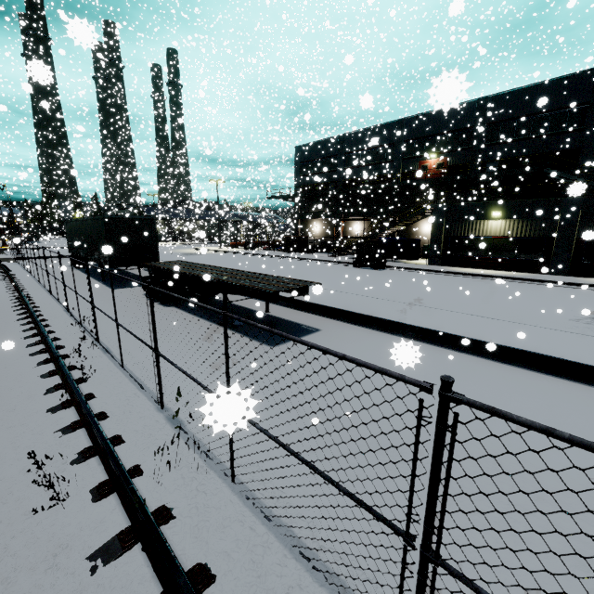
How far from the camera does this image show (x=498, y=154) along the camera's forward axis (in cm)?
1037

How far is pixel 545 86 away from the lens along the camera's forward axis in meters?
24.6

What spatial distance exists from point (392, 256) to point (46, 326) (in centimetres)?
2529

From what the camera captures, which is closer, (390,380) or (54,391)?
(54,391)

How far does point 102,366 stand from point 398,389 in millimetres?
6239

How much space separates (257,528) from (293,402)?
2.78 metres

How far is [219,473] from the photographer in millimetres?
3527

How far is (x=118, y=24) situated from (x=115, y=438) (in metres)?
11.8

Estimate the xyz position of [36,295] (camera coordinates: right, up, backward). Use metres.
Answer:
(-11.20, 0.06, -12.78)

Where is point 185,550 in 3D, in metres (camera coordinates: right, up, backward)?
(-1.00, -2.27, -2.66)

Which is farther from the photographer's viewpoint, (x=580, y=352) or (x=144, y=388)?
(x=580, y=352)

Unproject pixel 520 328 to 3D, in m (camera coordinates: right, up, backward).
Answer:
(6.61, -0.92, -8.79)

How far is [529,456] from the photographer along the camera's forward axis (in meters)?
4.40

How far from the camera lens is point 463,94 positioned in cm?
68

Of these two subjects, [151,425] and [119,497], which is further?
[151,425]

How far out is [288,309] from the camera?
12.5 m

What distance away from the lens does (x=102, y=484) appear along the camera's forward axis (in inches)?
129

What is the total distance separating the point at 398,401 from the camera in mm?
5797

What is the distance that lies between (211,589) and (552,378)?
7.87 m

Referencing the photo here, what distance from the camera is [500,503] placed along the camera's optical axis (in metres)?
3.43

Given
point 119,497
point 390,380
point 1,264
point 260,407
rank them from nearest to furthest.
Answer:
point 119,497
point 260,407
point 390,380
point 1,264

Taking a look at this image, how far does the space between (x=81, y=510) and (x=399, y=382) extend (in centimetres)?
565

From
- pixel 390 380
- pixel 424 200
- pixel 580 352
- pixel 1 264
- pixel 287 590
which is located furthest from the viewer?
pixel 424 200
